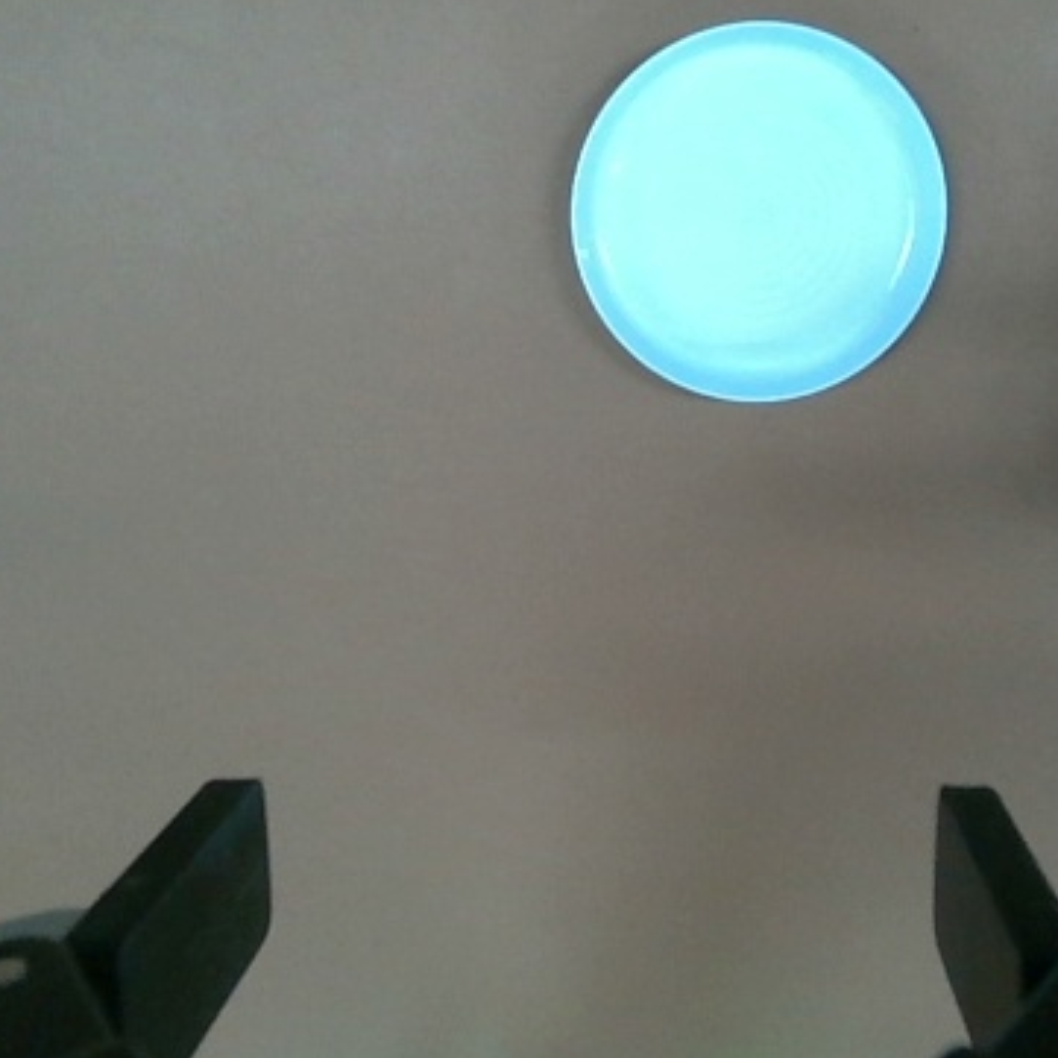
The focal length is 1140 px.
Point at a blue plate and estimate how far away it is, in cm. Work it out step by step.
Pixel: (757, 194)
Edge pixels: (759, 21), (759, 400)
Size in pixels = 400 - 21 = 379 px
Physical size ≈ 18.6 cm
Distance = focal length * physical size / size in pixels = 1140 * 18.6 / 379 = 55.9 cm
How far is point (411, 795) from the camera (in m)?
0.642
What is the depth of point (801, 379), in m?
0.585
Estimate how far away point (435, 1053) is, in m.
0.675
